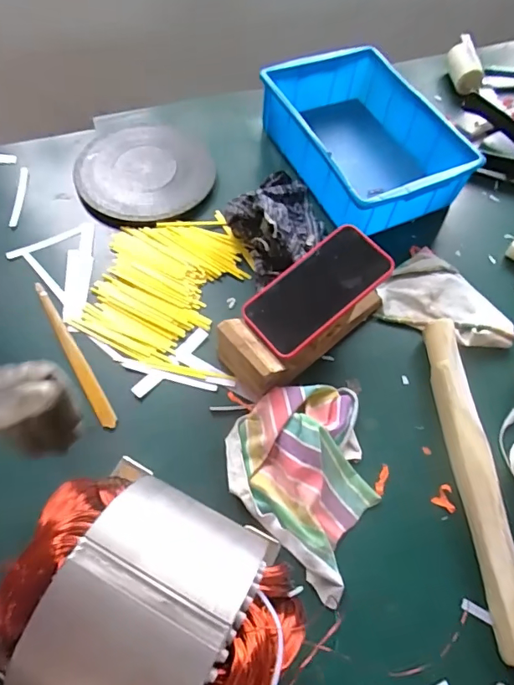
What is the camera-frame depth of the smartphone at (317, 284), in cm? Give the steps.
Opposite edges: (259, 338), (374, 243)
Physical size across the view ~ 16.6 cm
Size in pixels = sqrt((374 - 259)**2 + (338 - 243)**2) = 149 px
Focal length ~ 480 px
Distance from the camera = focal length * physical size / size in pixels = 480 * 16.6 / 149 = 53.5 cm
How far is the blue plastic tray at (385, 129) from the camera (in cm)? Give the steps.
Opposite edges: (280, 63), (431, 213)
Physical size across the view ~ 31.3 cm
Size in pixels = sqrt((431 - 280)**2 + (213 - 63)**2) = 213 px
Distance from the camera = focal length * physical size / size in pixels = 480 * 31.3 / 213 = 70.5 cm
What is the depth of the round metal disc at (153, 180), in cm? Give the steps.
Opposite edges: (72, 174), (216, 174)
Physical size across the view ~ 20.5 cm
Size in pixels = 216 - 72 = 144 px
Distance from the camera = focal length * physical size / size in pixels = 480 * 20.5 / 144 = 68.3 cm
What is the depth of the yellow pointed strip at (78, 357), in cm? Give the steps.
Opposite edges: (37, 283), (113, 429)
Physical size across the view ~ 19.0 cm
Size in pixels = sqrt((113 - 37)**2 + (429 - 283)**2) = 165 px
Distance from the camera = focal length * physical size / size in pixels = 480 * 19.0 / 165 = 55.3 cm
